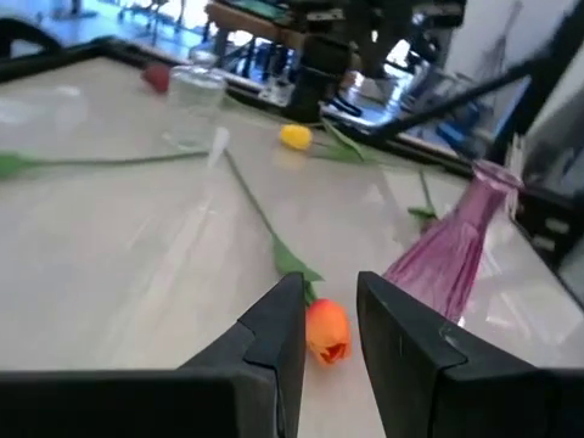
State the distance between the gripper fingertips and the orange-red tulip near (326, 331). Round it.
15 cm
